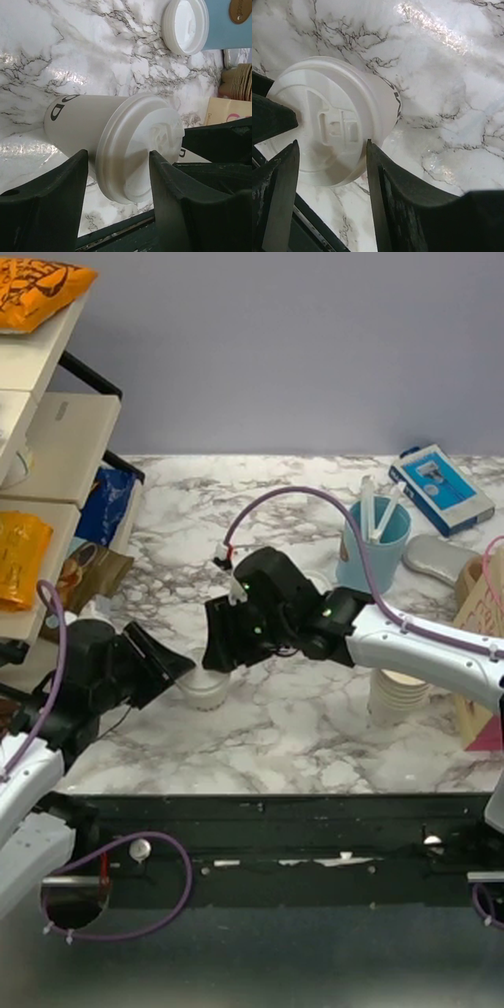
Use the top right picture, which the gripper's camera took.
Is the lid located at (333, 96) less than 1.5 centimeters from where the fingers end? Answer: No
